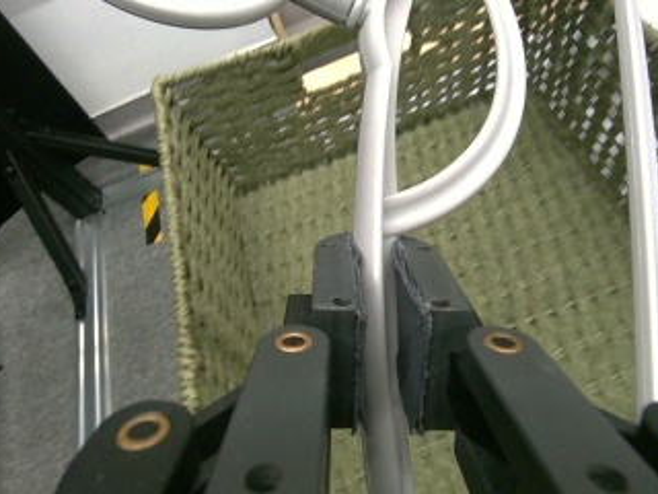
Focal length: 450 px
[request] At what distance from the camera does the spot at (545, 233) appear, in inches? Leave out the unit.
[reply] 11.3
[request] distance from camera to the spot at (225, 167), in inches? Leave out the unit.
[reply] 13.3
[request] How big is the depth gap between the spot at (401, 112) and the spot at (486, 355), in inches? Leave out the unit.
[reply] 10.8
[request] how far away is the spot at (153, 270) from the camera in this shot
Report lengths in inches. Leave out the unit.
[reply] 42.1
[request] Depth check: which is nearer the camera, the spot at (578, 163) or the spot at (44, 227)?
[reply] spot at (578, 163)
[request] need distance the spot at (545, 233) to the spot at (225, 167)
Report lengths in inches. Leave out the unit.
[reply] 9.1
